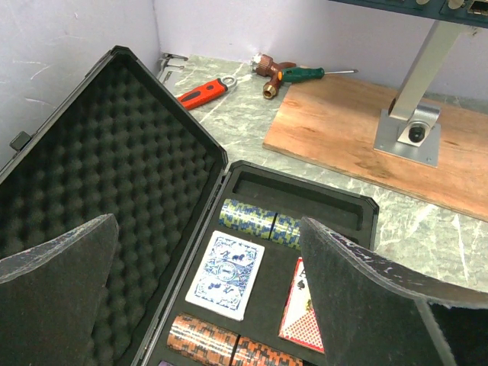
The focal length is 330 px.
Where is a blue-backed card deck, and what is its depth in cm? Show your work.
Pixel: (226, 272)
Edges: (213, 311), (239, 237)
Size in pixels = √((239 - 213)² + (311 - 237)²) = 78 px
Real size ≈ 9.0 cm
Depth = focal length × real size / size in pixels = 330 × 9.0 / 78 = 38.1 cm
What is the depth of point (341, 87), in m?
0.62
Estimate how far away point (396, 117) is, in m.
0.51
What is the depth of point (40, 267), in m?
0.09
